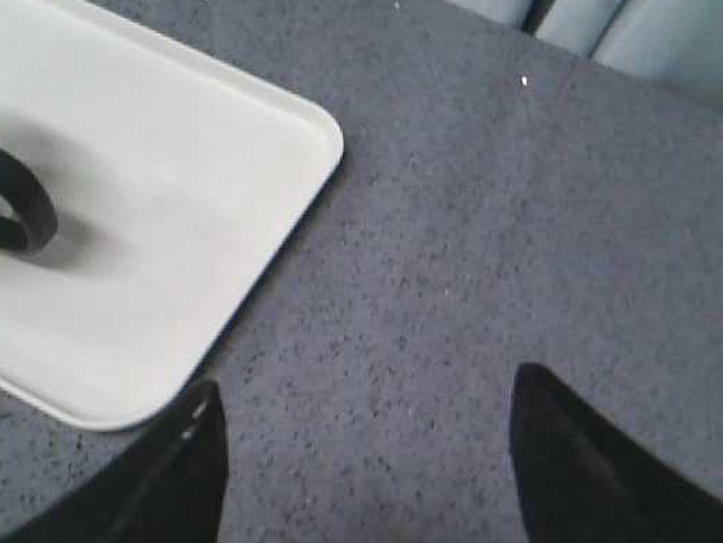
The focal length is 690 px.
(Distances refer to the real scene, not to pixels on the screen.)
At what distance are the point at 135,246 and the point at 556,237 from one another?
0.226 meters

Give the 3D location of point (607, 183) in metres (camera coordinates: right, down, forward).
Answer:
(0.148, -0.054, 0.417)

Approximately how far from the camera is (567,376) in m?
0.342

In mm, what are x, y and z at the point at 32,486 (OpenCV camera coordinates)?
(-130, 85, 282)

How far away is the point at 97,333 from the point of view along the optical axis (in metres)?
0.318

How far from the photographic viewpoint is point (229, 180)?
1.229 feet

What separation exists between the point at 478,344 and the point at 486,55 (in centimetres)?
22.1

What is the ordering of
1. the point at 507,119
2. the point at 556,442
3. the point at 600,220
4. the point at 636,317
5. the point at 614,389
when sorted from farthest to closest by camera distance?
the point at 507,119, the point at 600,220, the point at 636,317, the point at 614,389, the point at 556,442

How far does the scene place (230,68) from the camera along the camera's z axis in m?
0.404

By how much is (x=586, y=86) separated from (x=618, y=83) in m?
0.025

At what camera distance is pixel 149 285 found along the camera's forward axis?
33.4 cm

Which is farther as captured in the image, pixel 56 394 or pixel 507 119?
pixel 507 119

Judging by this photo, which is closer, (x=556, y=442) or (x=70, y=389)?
(x=556, y=442)

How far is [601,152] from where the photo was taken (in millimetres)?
430

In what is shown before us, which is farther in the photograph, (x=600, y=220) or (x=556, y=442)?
(x=600, y=220)

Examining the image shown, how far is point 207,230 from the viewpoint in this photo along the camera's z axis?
13.98 inches

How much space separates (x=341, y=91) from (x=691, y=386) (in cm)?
25.6

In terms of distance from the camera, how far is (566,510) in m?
0.091

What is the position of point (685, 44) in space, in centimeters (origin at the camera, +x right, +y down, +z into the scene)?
(21.2, -14.9, 44.9)

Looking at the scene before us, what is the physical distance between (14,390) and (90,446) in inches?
1.50

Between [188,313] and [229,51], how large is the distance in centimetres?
18.9

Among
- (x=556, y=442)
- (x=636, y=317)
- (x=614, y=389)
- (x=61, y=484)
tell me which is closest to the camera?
(x=556, y=442)

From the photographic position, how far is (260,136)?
1.291ft
